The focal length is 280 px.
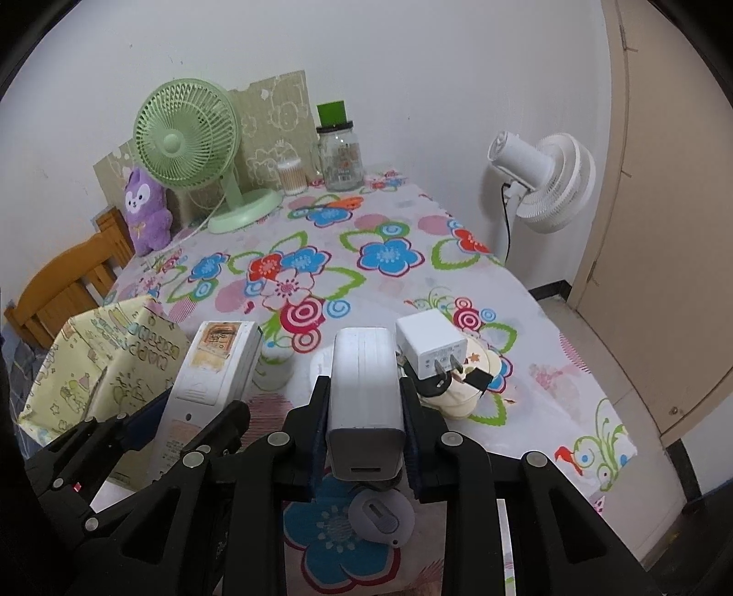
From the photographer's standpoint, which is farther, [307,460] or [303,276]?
[303,276]

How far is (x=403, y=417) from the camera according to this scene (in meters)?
0.094

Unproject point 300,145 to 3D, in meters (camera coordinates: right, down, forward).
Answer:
(-0.149, -0.395, 0.562)

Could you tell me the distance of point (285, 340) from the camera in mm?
268

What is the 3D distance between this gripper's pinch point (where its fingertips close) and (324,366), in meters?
0.093

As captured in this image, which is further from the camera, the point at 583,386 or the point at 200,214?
the point at 200,214

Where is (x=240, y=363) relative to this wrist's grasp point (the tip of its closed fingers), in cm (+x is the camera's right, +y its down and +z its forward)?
(-7.2, -0.8, 2.0)

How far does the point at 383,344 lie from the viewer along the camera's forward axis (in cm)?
12.2

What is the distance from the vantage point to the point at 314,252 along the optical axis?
1.228ft

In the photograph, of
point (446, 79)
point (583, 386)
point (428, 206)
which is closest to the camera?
point (583, 386)

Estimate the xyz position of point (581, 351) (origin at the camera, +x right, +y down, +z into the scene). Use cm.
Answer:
(96.1, 16.6, 96.6)

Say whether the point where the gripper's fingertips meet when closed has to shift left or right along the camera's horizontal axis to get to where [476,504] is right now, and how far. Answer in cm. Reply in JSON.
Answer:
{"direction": "right", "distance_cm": 2.5}

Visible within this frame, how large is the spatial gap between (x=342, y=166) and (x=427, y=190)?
0.314 metres

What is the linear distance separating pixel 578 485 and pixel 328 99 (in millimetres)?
751

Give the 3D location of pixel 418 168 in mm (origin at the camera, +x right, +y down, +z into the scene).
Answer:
(142, -382, 663)

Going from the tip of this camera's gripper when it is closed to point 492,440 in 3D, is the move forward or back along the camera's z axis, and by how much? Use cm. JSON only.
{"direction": "forward", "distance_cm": 4.2}

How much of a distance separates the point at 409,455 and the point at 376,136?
694mm

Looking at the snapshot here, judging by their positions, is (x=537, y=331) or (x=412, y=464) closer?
(x=412, y=464)

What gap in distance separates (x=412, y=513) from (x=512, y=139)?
2.306 ft

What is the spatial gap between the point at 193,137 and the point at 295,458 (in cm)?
47.5

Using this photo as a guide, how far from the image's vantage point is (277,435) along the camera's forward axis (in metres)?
0.078

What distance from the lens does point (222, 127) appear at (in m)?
0.332

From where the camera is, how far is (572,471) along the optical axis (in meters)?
0.138

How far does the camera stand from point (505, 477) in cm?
6.3

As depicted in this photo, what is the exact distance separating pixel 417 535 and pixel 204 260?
479 millimetres

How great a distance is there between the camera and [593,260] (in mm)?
911

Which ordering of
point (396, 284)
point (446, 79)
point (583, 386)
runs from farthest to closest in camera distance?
point (446, 79)
point (396, 284)
point (583, 386)
